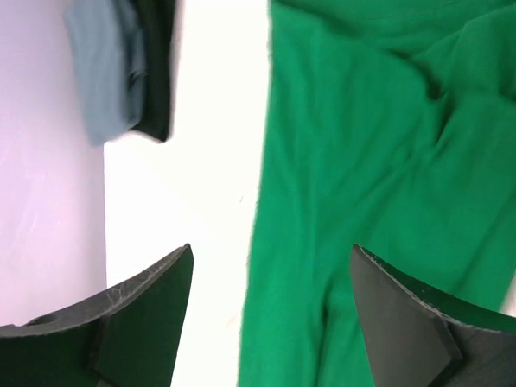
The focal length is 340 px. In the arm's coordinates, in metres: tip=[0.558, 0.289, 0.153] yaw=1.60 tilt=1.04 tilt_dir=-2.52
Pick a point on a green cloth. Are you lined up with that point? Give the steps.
Green cloth: at (410, 137)
Where the gripper would land, going straight down: (396, 227)
Gap right in the image ≈ 0.012 m
Gap up in the image ≈ 0.062 m
Image right, in the arm's axes = (cos(yaw), sin(yaw)) = (cos(1.60), sin(1.60)) = (-0.029, 1.000)
Image up, in the arm's axes = (-sin(yaw), cos(yaw)) = (-1.000, -0.029)
Move = gap right × image right + gap up × image up = 0.012 × (-0.029, 1.000) + 0.062 × (-1.000, -0.029) = (-0.062, 0.010) m
Goal = tip + move = (0.558, 0.289) + (-0.062, 0.010) = (0.496, 0.299) m
Length of the move = √((-0.062)² + 0.010²) = 0.063 m
Lined up (within 0.02 m)? 0.063 ≥ 0.02, so no
